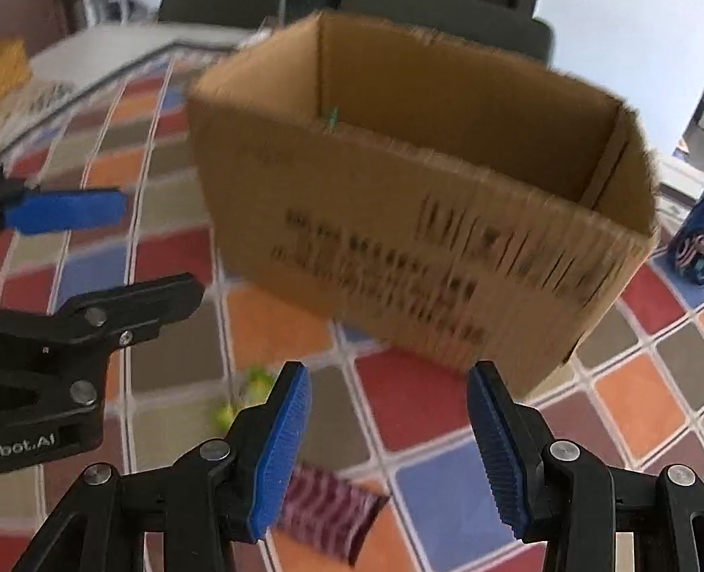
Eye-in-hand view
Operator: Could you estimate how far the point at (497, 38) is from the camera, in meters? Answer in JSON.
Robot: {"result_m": 0.524}
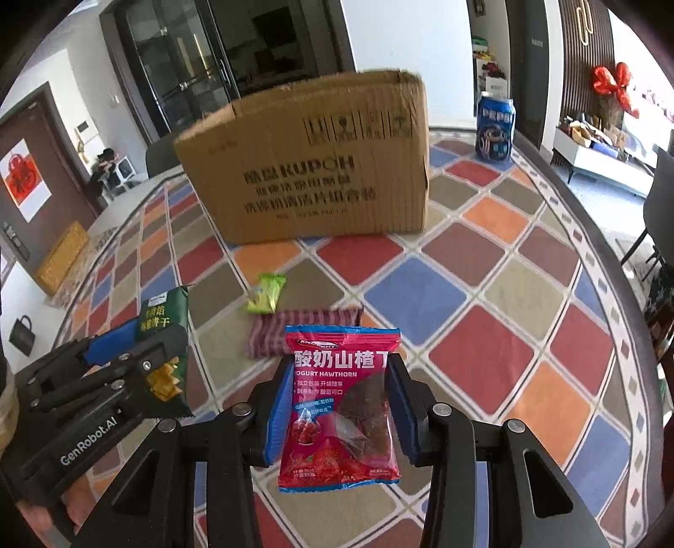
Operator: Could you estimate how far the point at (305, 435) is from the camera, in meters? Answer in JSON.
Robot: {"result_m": 0.099}
